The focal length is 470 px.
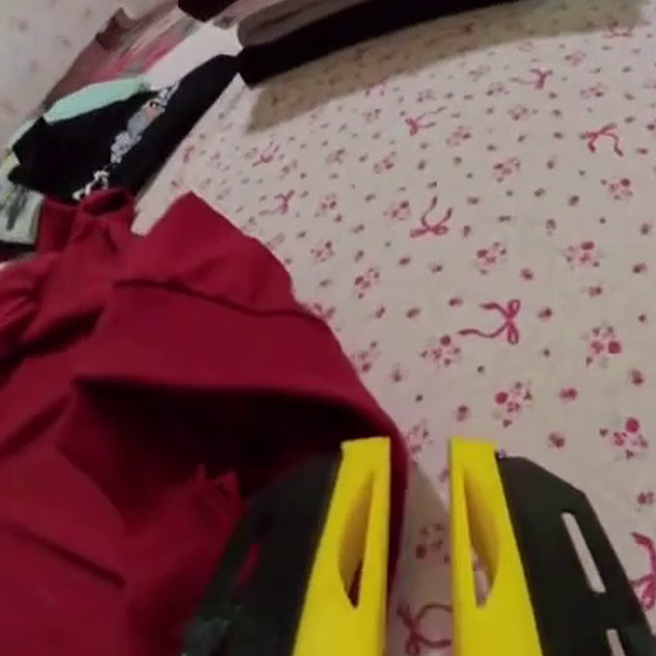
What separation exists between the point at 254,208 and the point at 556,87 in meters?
0.234

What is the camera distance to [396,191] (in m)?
0.297

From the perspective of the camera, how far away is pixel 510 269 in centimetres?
22.2

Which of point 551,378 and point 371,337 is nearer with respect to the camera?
point 551,378

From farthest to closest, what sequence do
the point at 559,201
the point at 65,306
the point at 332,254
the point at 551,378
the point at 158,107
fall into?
the point at 158,107
the point at 65,306
the point at 332,254
the point at 559,201
the point at 551,378

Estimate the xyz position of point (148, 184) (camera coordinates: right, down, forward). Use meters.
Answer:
(-0.206, -0.169, 0.533)

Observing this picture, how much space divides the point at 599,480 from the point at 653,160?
0.579 feet

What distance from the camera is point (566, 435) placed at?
0.549 feet

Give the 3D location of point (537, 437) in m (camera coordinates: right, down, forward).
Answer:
(0.084, 0.042, 0.174)

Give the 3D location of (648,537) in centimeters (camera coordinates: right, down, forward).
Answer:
(11.4, 7.0, 13.1)

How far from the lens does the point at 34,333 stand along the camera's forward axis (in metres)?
0.470

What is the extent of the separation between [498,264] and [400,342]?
0.207 feet

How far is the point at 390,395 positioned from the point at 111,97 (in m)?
0.728

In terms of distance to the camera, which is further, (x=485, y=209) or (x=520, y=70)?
(x=520, y=70)

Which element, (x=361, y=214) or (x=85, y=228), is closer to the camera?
(x=361, y=214)

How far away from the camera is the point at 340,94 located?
0.408m

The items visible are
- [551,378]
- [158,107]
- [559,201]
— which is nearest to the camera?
[551,378]

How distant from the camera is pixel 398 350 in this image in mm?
233

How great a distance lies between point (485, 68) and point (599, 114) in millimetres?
111

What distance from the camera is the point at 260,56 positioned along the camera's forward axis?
0.496 metres

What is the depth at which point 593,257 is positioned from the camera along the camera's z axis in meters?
0.201

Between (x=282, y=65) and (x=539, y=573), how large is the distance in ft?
1.808

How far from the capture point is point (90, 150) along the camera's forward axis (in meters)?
0.646
